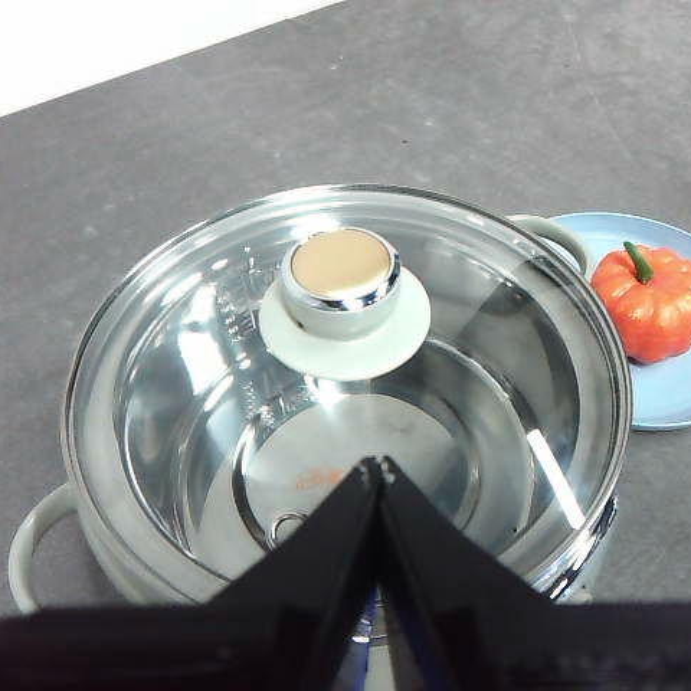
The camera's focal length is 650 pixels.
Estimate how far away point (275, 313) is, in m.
0.256
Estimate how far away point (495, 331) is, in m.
0.353
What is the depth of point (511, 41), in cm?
73.9
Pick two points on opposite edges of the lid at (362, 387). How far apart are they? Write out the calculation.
Actual span ≈ 24.3 cm
Edge pixels: (67, 404), (626, 372)
Apparent span = √((626 - 67)² + (404 - 372)²) = 560 px
